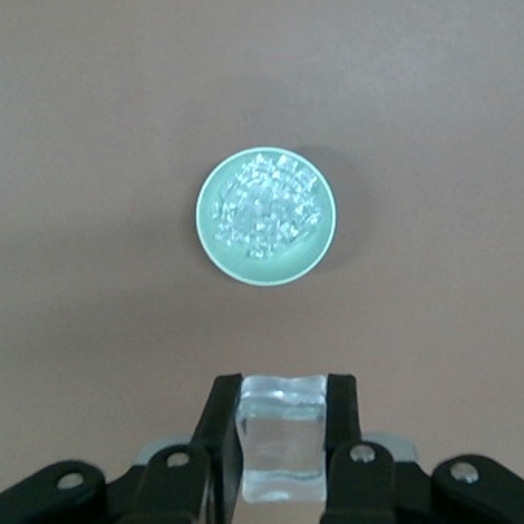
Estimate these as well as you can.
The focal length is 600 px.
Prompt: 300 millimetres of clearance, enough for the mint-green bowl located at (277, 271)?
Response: yes

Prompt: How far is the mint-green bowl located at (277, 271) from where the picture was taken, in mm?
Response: 602

